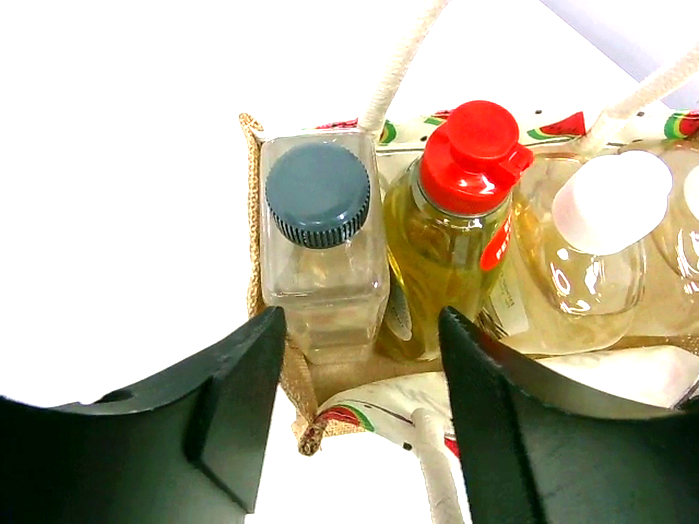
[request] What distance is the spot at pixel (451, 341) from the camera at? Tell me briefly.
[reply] It's 12.5 centimeters away.
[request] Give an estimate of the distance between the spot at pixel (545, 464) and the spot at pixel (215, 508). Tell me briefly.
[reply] It's about 6.3 centimeters.
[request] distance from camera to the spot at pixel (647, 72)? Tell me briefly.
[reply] Close to 40.3 centimeters.
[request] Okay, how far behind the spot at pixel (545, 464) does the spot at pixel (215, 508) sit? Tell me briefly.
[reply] 2.3 centimeters behind.
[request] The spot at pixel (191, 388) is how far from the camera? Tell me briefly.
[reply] I'd estimate 7.9 centimeters.
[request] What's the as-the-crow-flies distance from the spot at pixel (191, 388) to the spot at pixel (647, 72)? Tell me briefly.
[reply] roughly 49.3 centimeters
